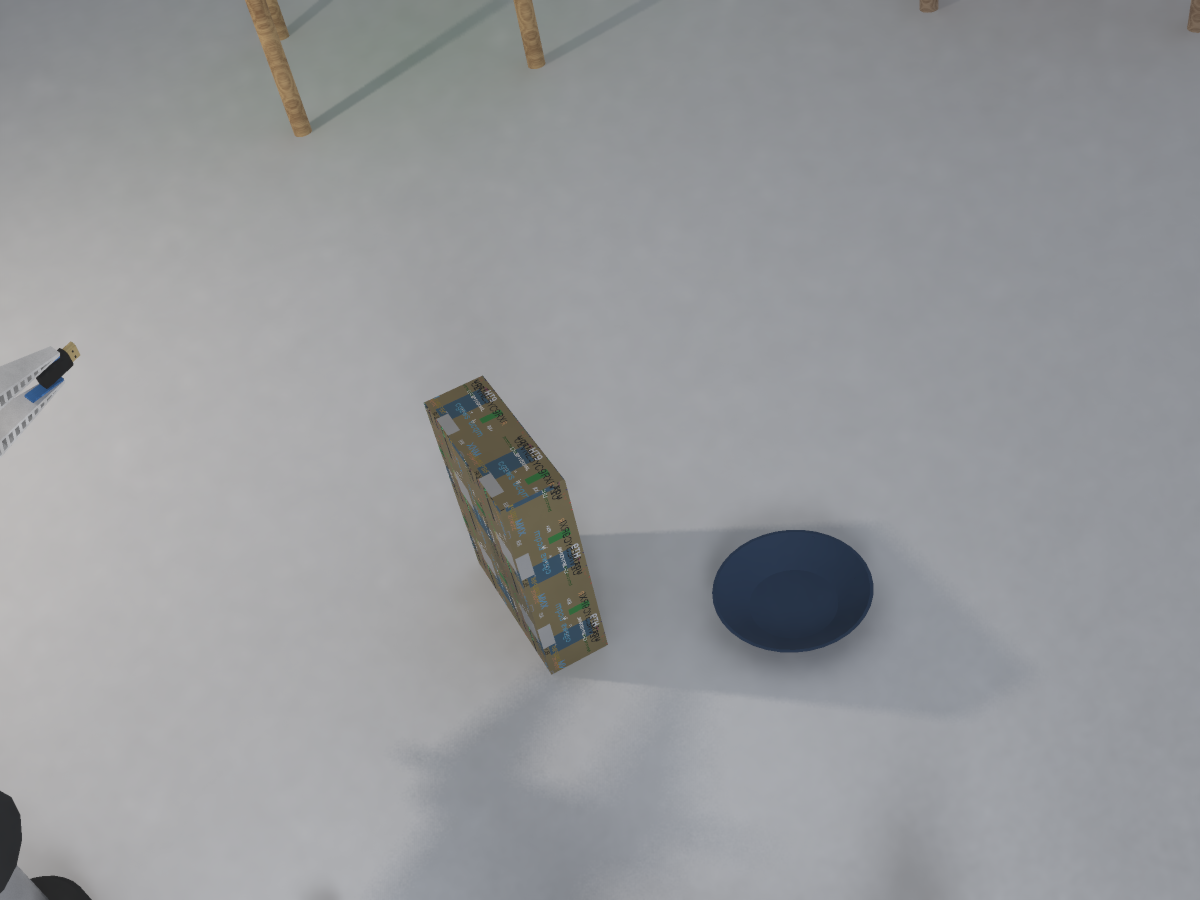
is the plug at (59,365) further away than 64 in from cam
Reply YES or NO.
NO
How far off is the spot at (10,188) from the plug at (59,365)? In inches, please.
45.2 in
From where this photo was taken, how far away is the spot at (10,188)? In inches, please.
80.2 in
